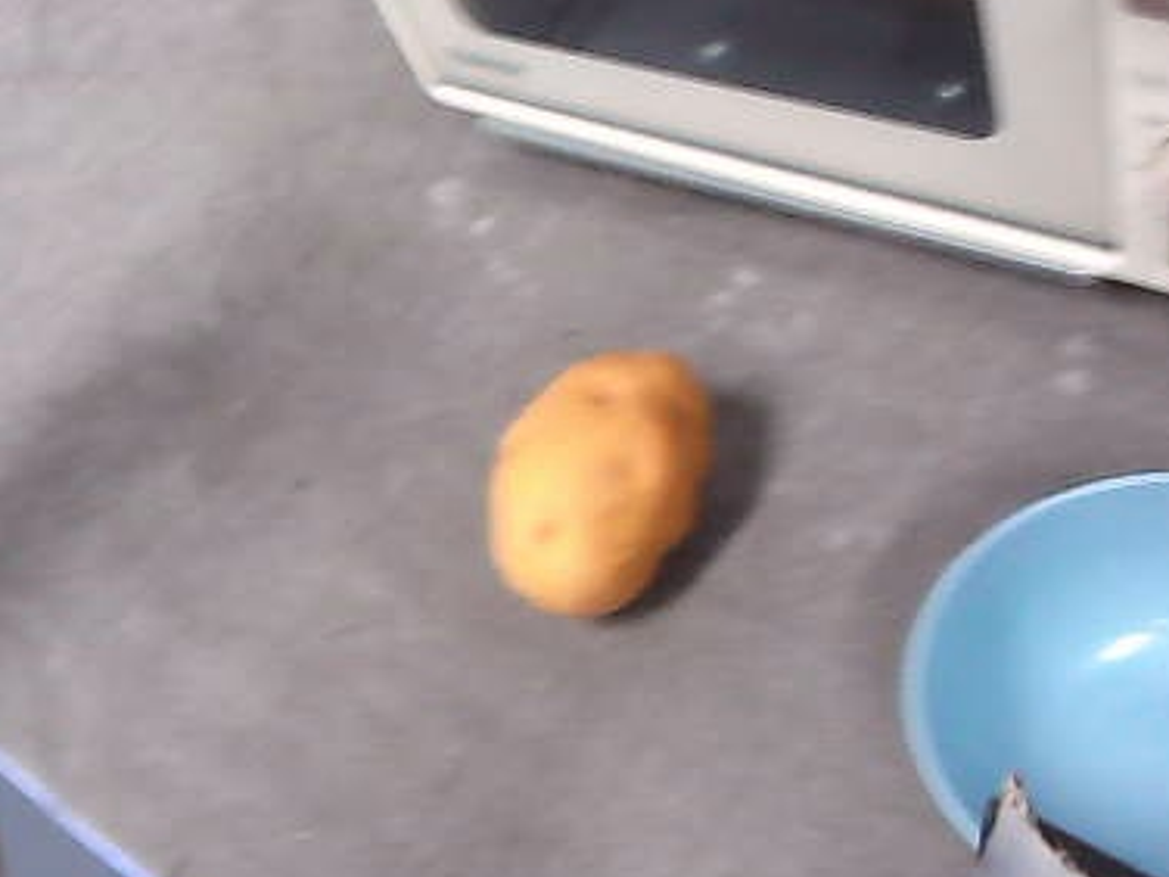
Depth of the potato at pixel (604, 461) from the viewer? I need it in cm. 43.6
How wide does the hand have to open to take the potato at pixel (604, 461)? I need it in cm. 6.8
